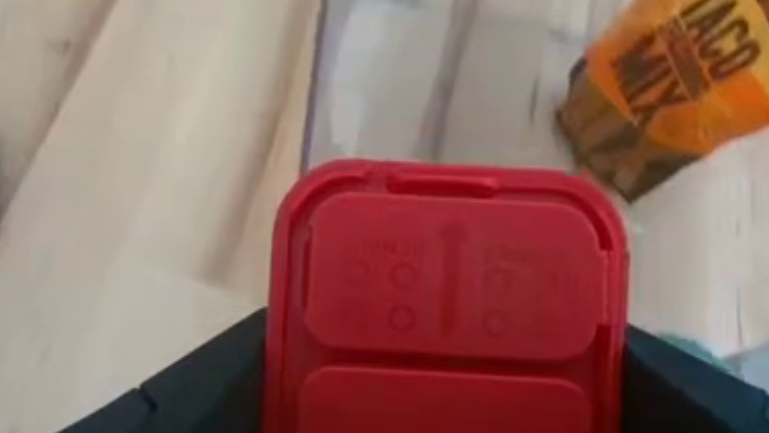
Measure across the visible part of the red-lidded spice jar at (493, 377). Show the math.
True size ≈ 4.8 cm
Opposite edges: (264, 369), (623, 382)
Size in pixels = √((623 − 264)² + (382 − 369)²) = 359 px
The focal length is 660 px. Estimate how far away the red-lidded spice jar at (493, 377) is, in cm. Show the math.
Distance from the camera = focal length × true size ÷ size in pixels = 660 × 4.8 ÷ 359 = 8.8 cm
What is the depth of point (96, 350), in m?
0.220
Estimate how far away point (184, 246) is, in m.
0.240
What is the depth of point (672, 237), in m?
0.293
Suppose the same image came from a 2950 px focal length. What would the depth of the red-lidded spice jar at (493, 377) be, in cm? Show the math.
Distance from the camera = focal length × true size ÷ size in pixels = 2950 × 4.8 ÷ 359 = 39.4 cm
